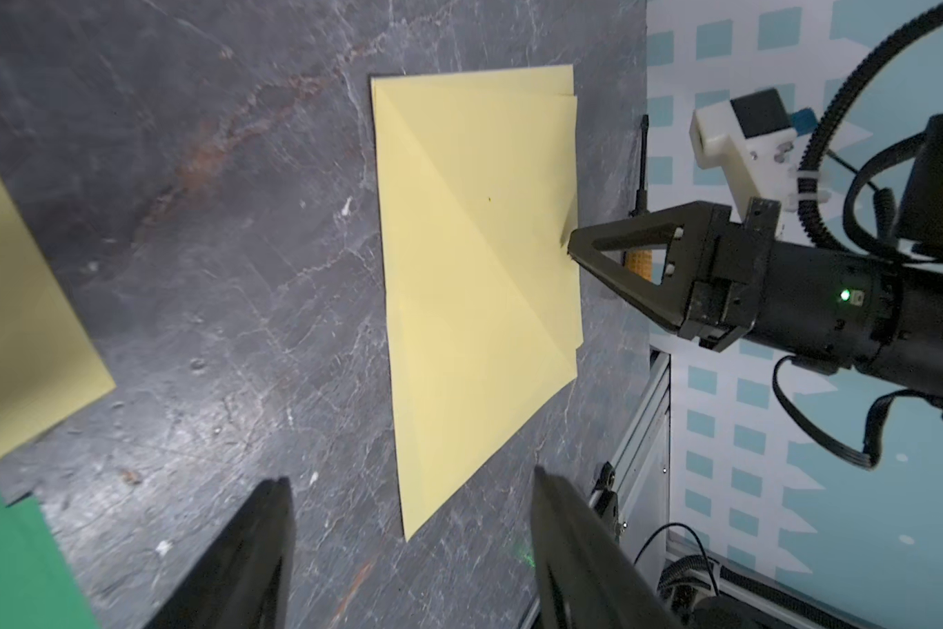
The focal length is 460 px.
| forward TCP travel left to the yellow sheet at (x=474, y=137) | 16.6 cm |
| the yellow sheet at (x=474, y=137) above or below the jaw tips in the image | above |
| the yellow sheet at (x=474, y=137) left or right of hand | right |
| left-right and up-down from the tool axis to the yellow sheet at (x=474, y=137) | right: 3.5 cm and up: 3.0 cm |
